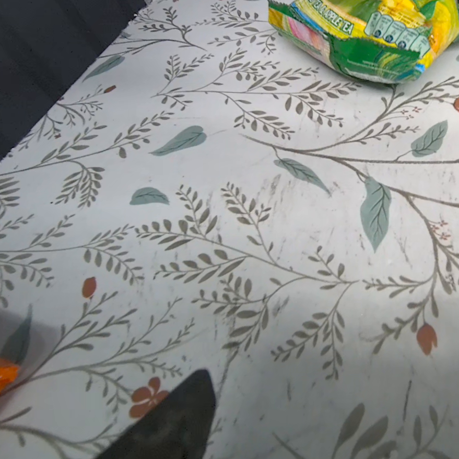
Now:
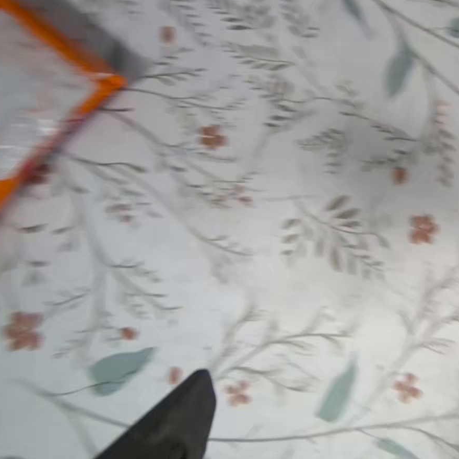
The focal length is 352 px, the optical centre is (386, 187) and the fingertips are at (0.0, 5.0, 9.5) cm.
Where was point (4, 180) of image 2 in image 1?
out of view
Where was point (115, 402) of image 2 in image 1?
out of view
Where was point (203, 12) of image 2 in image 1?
[134, 245]
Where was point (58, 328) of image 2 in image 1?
out of view
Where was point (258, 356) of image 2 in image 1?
out of view
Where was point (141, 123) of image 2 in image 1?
[39, 427]
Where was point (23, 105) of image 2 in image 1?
out of view
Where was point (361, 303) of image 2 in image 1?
out of view
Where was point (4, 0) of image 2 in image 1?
out of view
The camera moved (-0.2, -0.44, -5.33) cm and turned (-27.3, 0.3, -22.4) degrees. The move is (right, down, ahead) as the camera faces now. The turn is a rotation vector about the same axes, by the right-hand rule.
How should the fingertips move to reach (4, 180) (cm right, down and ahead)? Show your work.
In image 1: out of view, so can't triangulate
Estimated depth ≈ 17.1 cm
Right of the camera = (x − centre x) × depth ÷ focal length = (4 − 386) × 17.1 ÷ 352 = -18.6 cm
Down from the camera = (y − centre y) × depth ÷ focal length = (180 − 187) × 17.1 ÷ 352 = -0.3 cm
From the fingertips = (right, down, depth) − fingertips = (-18.6, -0.3, 17.1) − (0.0, 5.0, 9.5) = (-18.6, -5.3, 7.6) cm
If I closed now, would that point be between the fingertips? no
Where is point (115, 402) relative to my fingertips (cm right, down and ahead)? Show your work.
In image 1: out of view, so can't triangulate
Estimated depth ≈ 17.3 cm
Right of the camera ≈ -13.4 cm
Down from the camera ≈ 9.9 cm
From the fingertips = (right, down, depth) − fingertips = (-13.4, 9.9, 17.3) − (0.0, 5.0, 9.5) = (-13.4, 4.9, 7.8) cm
If I closed now, would that point be between the fingertips? no
